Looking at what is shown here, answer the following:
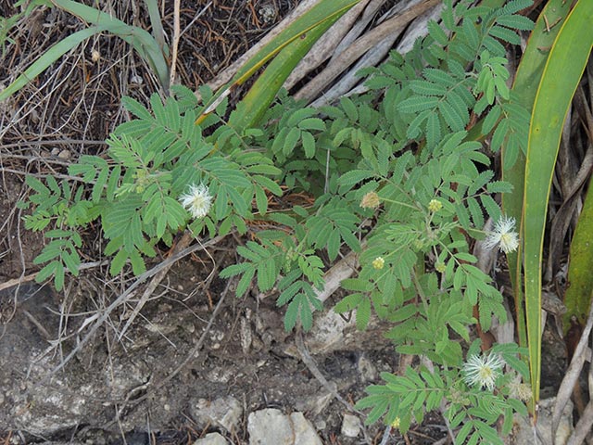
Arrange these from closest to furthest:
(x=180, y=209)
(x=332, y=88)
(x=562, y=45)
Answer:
1. (x=180, y=209)
2. (x=562, y=45)
3. (x=332, y=88)

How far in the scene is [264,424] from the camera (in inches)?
88.4

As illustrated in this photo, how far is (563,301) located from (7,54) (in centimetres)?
213

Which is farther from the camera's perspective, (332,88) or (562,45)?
(332,88)

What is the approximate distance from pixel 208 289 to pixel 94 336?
422 mm

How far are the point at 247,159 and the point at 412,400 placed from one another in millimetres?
743

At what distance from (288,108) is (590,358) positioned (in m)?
1.30

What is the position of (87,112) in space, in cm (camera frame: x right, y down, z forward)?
(-73, -38, 223)

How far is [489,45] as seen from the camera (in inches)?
67.7

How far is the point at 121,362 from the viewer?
223 centimetres

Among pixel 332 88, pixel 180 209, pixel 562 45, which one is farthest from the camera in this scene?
pixel 332 88

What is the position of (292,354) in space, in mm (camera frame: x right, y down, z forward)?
(-15, 469, 2270)

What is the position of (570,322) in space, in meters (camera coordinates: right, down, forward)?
(0.93, 0.34, 2.17)

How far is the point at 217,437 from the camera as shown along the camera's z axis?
7.32 ft

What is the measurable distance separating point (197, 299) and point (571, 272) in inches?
50.0

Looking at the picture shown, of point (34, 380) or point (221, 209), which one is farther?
point (34, 380)

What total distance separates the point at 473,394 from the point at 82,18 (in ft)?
4.91

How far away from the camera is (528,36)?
6.86 ft

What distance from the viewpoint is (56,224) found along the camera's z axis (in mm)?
1915

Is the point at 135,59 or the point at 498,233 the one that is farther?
the point at 135,59

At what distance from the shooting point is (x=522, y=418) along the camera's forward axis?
2.22 metres

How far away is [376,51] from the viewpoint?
2209 mm

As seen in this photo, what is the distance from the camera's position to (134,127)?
162cm
